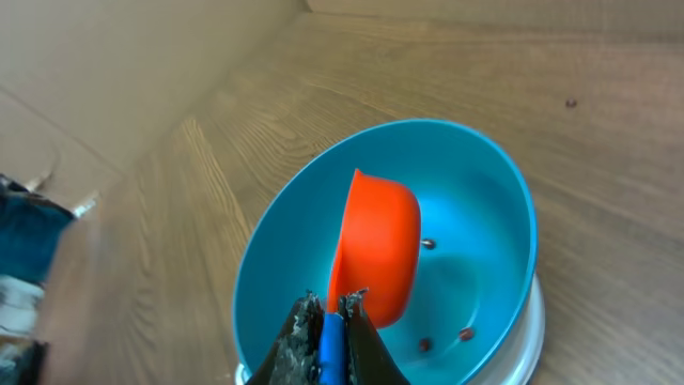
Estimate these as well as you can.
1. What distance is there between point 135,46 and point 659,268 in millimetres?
approximately 905 mm
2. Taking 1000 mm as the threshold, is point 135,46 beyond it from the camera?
no
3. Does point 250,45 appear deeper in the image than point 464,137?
yes
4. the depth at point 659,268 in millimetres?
approximately 189 mm
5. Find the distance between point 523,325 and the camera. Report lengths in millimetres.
approximately 178 mm
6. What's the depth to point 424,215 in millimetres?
approximately 238 mm
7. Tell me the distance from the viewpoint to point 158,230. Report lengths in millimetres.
approximately 553 mm
